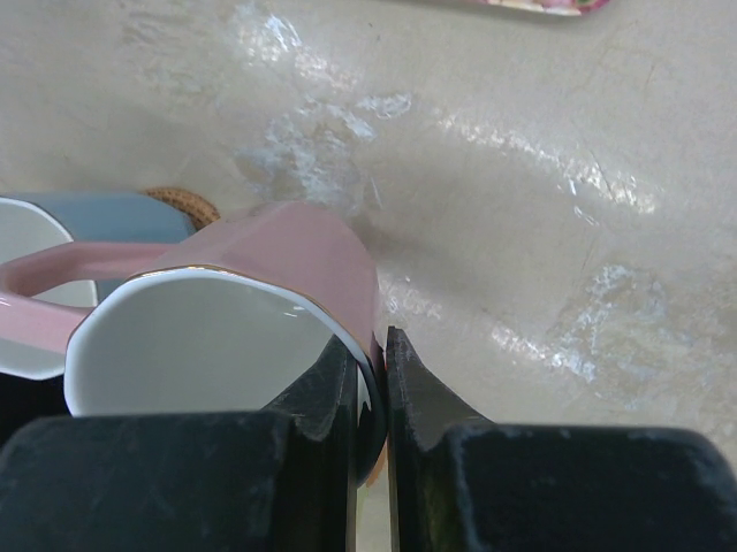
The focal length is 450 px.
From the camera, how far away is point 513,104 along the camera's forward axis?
0.254 metres

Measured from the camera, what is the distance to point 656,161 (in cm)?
24.9

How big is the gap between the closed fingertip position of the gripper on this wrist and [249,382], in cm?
5.1

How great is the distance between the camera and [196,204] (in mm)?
293

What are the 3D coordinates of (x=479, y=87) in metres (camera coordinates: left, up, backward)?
(-0.058, 0.110, -0.255)

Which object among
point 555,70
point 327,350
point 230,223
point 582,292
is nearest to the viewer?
point 327,350

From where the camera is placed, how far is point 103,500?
3.0cm

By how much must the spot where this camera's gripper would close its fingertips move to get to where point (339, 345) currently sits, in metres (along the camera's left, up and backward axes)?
(0.009, 0.001, 0.028)

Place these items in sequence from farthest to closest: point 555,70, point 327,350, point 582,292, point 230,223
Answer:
point 582,292
point 555,70
point 230,223
point 327,350

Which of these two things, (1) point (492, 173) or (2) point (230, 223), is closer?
(2) point (230, 223)

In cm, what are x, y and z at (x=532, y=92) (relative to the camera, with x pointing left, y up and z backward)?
(-8.6, 10.6, -25.1)

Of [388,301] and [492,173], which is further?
[388,301]

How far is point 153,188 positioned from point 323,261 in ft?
0.722

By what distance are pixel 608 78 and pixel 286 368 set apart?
0.226 m

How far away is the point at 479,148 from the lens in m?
0.262

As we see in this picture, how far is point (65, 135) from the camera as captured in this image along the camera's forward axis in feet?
0.989

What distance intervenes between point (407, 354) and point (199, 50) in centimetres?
25.5

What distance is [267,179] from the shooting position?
287 millimetres

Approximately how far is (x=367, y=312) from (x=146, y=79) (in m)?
0.250

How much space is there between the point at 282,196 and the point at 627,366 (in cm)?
24.0

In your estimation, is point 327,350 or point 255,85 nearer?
point 327,350

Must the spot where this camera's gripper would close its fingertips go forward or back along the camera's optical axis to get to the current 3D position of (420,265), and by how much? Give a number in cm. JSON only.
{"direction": "forward", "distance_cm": 13.5}

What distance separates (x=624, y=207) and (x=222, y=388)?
234 millimetres

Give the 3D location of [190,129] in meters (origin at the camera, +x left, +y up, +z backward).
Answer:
(0.119, 0.098, -0.287)

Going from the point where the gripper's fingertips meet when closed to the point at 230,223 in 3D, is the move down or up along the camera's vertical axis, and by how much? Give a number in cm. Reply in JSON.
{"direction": "up", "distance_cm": 3.6}

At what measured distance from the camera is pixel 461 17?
0.247m

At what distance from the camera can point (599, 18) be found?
9.33 inches
